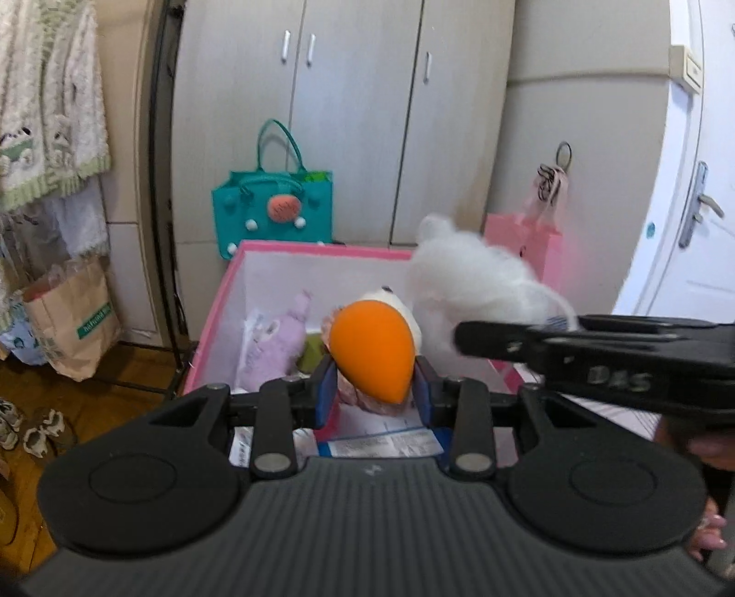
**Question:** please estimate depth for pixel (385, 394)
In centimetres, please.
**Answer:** The depth is 13.4 centimetres.

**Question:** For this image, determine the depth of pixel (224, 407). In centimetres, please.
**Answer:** 8.4 centimetres.

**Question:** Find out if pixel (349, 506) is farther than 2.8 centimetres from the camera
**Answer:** Yes.

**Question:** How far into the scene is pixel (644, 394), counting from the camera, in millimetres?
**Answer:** 75 millimetres.

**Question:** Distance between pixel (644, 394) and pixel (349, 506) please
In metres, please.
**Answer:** About 0.090 metres, straight-line.

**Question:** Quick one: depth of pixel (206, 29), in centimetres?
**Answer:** 67.8 centimetres from the camera.

